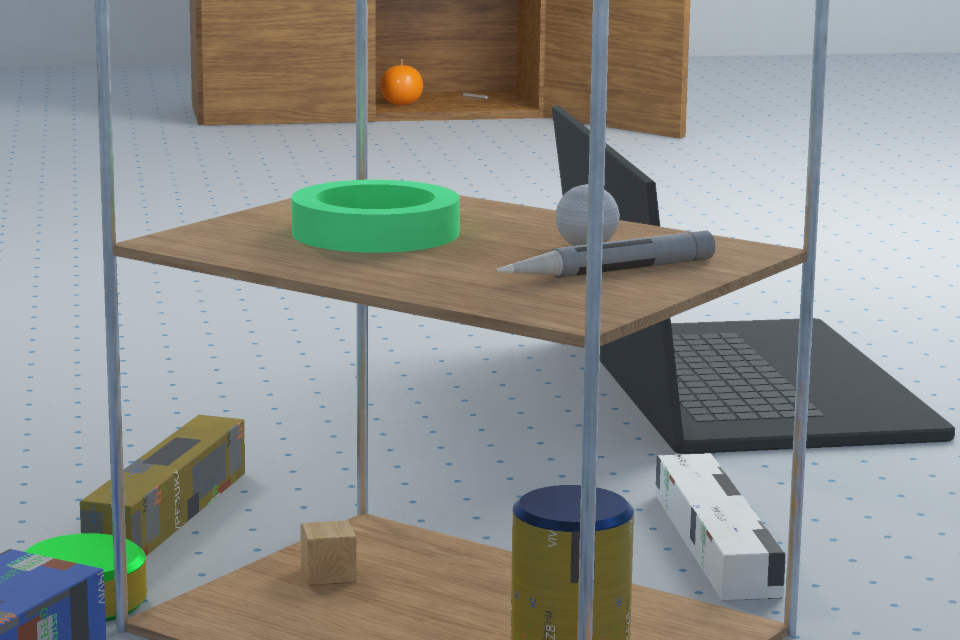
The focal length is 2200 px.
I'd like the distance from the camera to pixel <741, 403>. 1.89 m
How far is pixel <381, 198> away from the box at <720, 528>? 0.34 m
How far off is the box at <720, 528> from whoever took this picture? 1.54 m
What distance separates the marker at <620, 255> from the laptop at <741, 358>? 0.74 m
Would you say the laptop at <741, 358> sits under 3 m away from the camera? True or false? True
